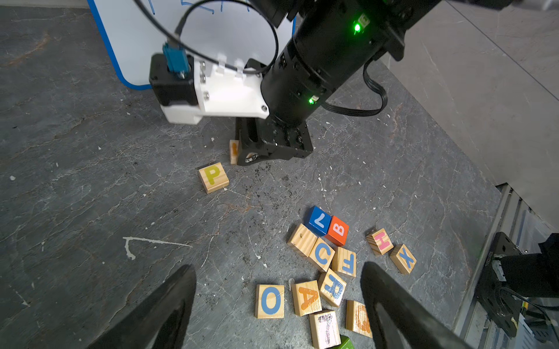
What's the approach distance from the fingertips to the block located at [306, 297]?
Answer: 7.7 centimeters
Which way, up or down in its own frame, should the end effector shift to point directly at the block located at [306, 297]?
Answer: Down
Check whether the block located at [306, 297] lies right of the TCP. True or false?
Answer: True
